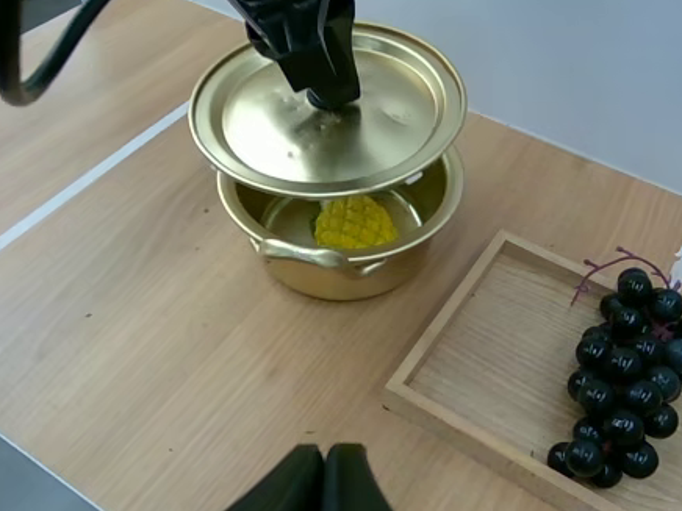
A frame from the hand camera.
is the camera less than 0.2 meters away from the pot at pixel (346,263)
No.
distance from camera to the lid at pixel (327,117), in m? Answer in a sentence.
The camera sees the lid at pixel (327,117) at a depth of 0.380 meters.
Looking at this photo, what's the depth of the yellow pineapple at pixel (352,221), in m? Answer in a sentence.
The camera is separated from the yellow pineapple at pixel (352,221) by 0.406 meters.
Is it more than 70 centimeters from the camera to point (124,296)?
No.
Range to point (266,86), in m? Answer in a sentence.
The z-distance from the camera to point (266,86) is 0.398 meters.
